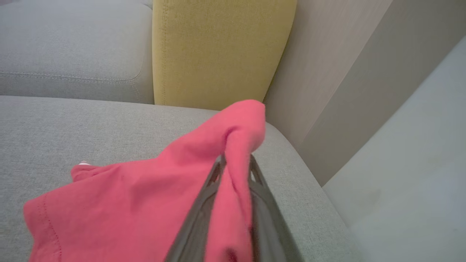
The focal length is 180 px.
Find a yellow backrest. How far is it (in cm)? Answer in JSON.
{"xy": [218, 47], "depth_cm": 38.9}
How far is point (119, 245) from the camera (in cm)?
14.5
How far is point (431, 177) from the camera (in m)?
0.41
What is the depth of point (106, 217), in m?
0.15
